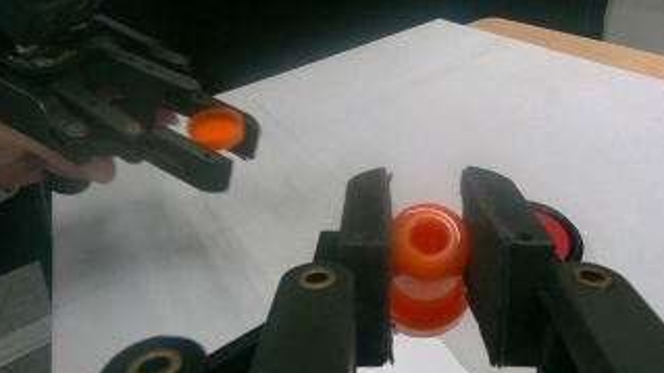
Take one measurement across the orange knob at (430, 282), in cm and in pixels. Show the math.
Physical size ~ 2.7 cm
Edges: (430, 205), (430, 334)
Size in pixels = 334 - 205 = 129 px
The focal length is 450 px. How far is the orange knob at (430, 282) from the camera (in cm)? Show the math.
Depth = focal length * physical size / size in pixels = 450 * 2.7 / 129 = 9.4 cm
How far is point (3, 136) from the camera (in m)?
0.23
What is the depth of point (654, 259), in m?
0.24
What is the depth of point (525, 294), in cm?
7.5
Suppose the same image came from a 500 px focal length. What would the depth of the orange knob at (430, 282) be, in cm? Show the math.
Depth = focal length * physical size / size in pixels = 500 * 2.7 / 129 = 10.5 cm
